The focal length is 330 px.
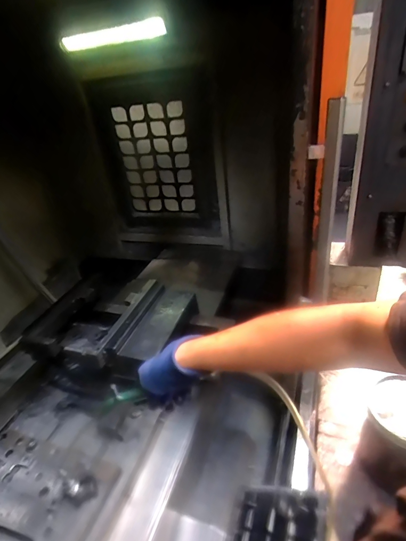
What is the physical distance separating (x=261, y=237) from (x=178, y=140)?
2.181 ft

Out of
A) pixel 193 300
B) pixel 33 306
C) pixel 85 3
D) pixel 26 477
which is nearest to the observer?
pixel 26 477

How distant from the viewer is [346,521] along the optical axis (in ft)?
3.60

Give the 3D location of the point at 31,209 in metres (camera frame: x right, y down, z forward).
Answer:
(-1.066, -0.380, 2.040)

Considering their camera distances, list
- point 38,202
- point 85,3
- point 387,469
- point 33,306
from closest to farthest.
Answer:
point 387,469 → point 85,3 → point 33,306 → point 38,202

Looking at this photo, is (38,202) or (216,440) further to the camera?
(38,202)

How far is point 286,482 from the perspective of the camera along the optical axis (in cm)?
100.9

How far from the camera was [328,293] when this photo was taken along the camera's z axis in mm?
1098

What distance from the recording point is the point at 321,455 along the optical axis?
4.442 feet

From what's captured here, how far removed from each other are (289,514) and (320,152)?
31.53 inches

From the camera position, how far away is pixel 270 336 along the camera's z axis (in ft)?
1.25

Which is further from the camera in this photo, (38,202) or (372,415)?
(38,202)

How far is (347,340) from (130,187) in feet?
5.60

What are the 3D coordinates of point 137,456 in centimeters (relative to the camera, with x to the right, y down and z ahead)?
(-15.9, 44.8, 79.2)

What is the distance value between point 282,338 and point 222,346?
7.6 cm

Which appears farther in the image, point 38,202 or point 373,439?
point 38,202

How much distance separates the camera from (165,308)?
3.321 ft

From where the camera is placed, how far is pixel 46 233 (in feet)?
7.07

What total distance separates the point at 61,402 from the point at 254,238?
124.7 centimetres

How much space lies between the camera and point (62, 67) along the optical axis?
165.3cm

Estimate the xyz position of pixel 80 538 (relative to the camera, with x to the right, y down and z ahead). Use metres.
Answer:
(-0.236, 0.515, 0.630)

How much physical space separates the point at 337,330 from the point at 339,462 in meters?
1.27

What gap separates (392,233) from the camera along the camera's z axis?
3.068 feet
